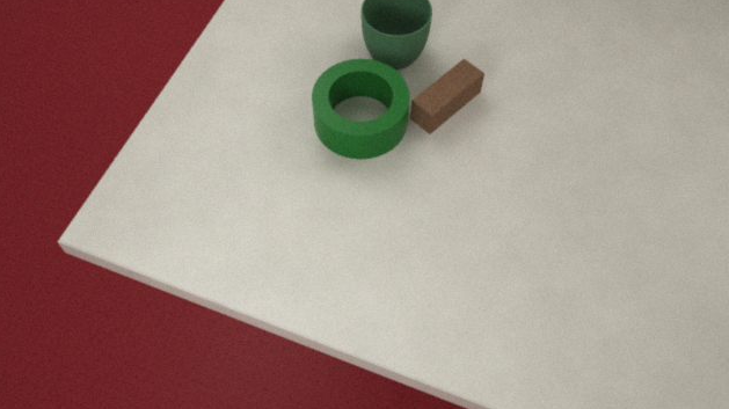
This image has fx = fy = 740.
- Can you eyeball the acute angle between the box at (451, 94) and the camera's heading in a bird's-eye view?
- about 45 deg
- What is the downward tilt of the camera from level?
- about 59 deg
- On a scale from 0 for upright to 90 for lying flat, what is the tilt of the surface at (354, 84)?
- about 0 deg
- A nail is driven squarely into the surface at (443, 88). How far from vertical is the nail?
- about 0 deg
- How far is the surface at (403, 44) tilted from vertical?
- about 2 deg
